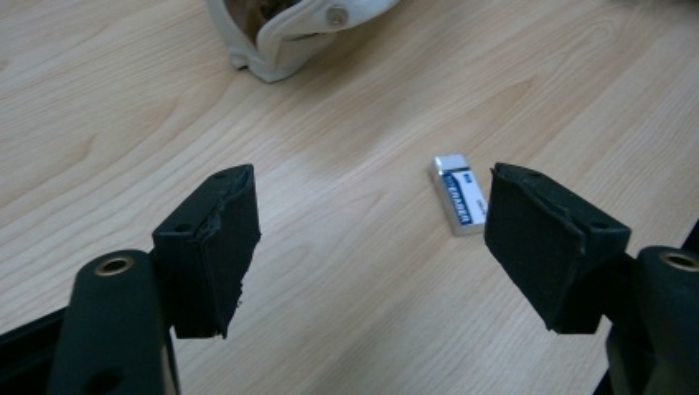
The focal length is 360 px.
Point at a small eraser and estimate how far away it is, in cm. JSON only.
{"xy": [459, 193], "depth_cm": 18.1}
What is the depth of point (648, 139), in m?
0.222
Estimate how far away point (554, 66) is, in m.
0.256
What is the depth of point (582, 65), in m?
0.259
